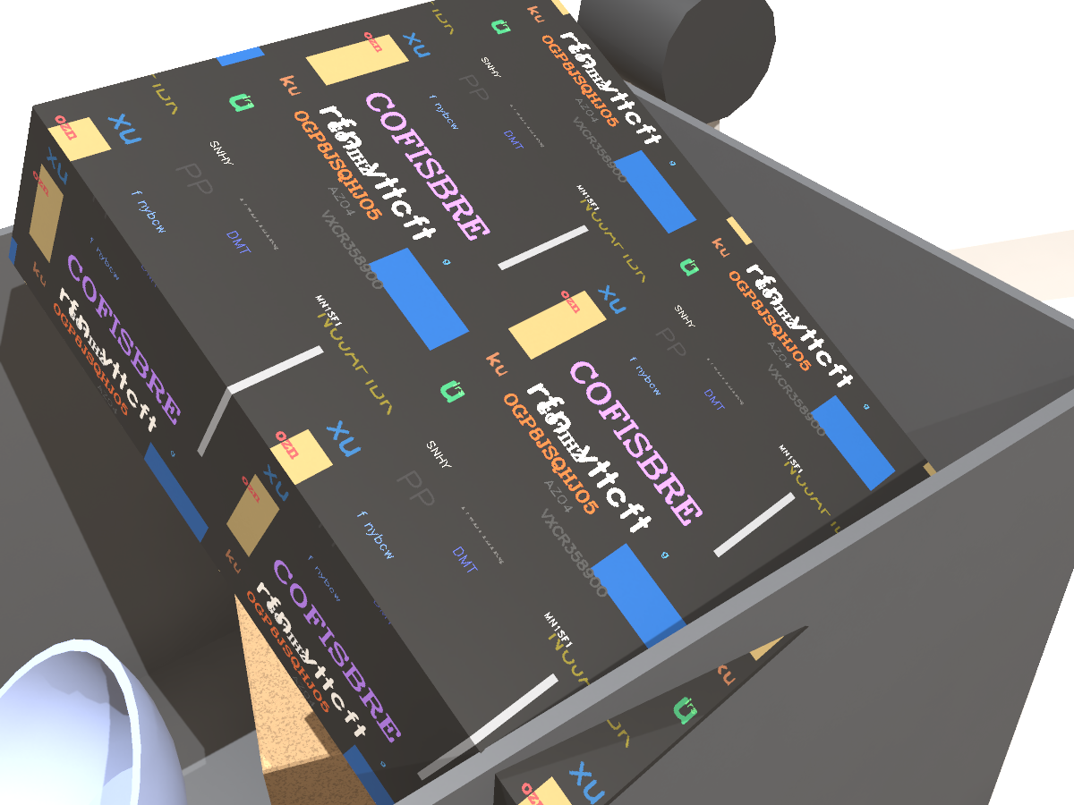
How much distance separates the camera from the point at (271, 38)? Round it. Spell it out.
One hundred seven centimetres.
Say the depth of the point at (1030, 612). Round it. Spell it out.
Thirty-eight centimetres.
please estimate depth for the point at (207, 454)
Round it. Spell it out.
Twenty-seven centimetres.
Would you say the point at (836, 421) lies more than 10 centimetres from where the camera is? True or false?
True.
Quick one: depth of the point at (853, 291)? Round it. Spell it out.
Forty-one centimetres.
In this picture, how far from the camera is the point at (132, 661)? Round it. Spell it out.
Fifty-two centimetres.
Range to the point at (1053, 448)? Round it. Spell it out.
Thirty-two centimetres.
